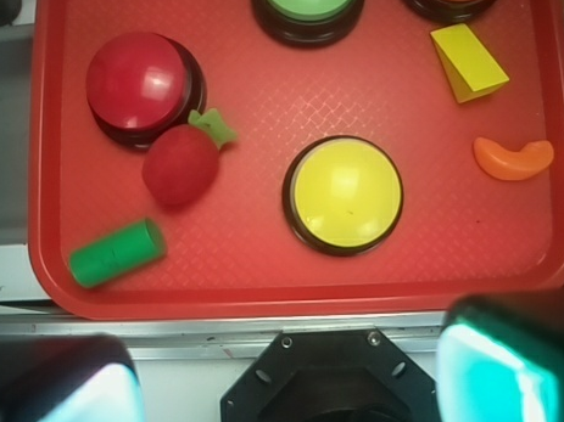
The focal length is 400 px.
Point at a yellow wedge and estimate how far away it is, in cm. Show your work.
Position in the image: (468, 61)
Edge pixels: (443, 69), (488, 51)
Apparent span = sqrt((488 - 443)^2 + (69 - 51)^2) = 48 px
True span ≈ 3.4 cm
Distance from the camera = focal length * true span / apparent span = 400 * 3.4 / 48 = 28.3 cm
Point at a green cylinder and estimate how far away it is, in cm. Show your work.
Position in the image: (118, 252)
Edge pixels: (72, 275), (161, 233)
Apparent span = sqrt((161 - 72)^2 + (275 - 233)^2) = 98 px
True span ≈ 6.4 cm
Distance from the camera = focal length * true span / apparent span = 400 * 6.4 / 98 = 26.1 cm
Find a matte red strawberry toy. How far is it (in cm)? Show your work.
Position in the image: (180, 163)
Edge pixels: (148, 190), (228, 128)
Apparent span = sqrt((228 - 148)^2 + (190 - 128)^2) = 101 px
True span ≈ 6.8 cm
Distance from the camera = focal length * true span / apparent span = 400 * 6.8 / 101 = 26.9 cm
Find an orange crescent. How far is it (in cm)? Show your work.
Position in the image: (512, 158)
Edge pixels: (475, 158), (552, 161)
Apparent span = sqrt((552 - 475)^2 + (161 - 158)^2) = 77 px
True span ≈ 5.8 cm
Distance from the camera = focal length * true span / apparent span = 400 * 5.8 / 77 = 30.1 cm
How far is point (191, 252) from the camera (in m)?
0.289
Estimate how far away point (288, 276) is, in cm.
28.8
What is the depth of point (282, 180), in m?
0.293
